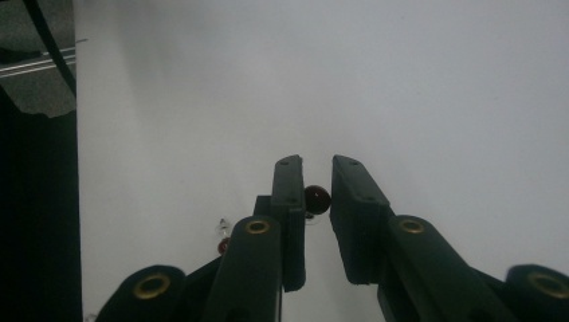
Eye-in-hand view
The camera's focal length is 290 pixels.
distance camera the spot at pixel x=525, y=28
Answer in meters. 0.260 m
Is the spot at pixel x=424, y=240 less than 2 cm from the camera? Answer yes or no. No
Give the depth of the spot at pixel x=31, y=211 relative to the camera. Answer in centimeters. 19.4 cm
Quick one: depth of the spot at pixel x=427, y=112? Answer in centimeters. 21.1 cm
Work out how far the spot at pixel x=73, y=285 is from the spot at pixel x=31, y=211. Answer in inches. 2.6 in
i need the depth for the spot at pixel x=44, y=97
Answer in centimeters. 104.0 cm
